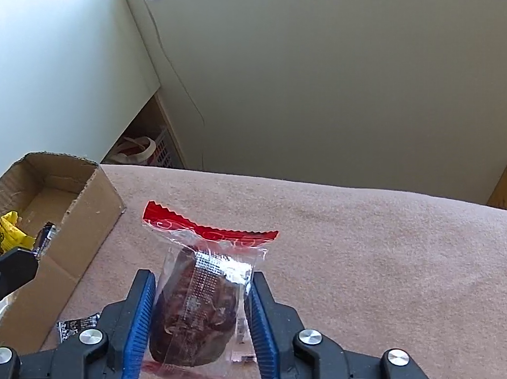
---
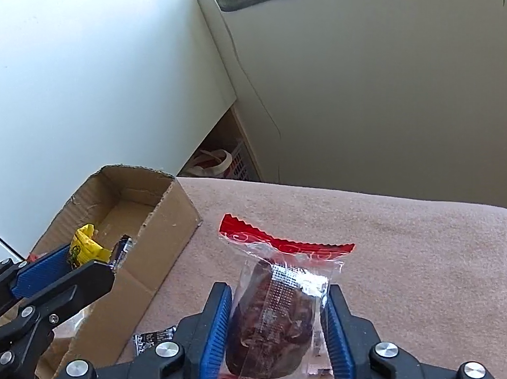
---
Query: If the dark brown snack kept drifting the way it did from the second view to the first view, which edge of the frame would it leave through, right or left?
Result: left
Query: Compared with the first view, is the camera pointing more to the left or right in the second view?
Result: left
